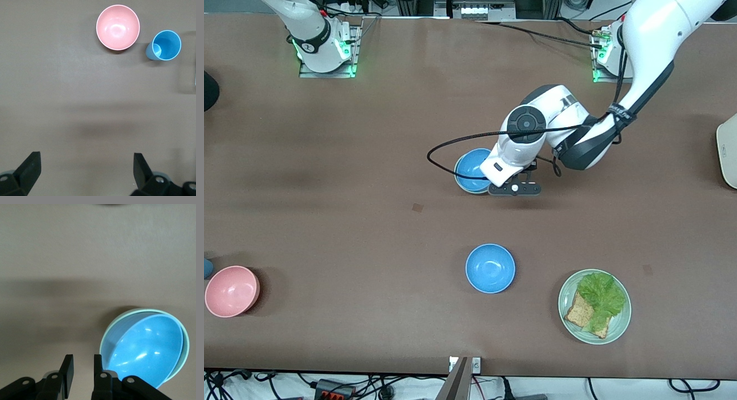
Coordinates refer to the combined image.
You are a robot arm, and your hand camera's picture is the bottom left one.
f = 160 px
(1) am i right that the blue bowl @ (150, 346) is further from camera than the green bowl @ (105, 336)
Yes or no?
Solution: yes
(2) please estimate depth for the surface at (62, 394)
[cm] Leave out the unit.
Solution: 11.3
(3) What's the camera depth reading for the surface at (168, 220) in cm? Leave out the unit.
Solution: 24.2
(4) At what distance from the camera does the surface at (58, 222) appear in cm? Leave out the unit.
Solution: 23.6
